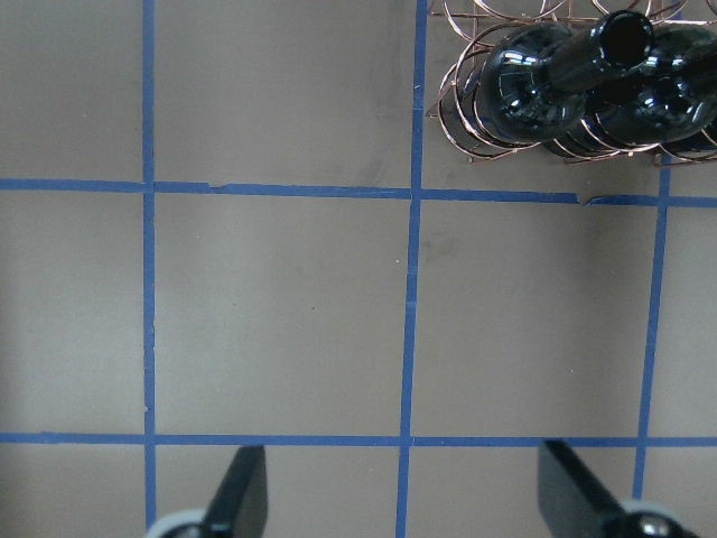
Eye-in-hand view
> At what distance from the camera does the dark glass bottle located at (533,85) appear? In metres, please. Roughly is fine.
0.30
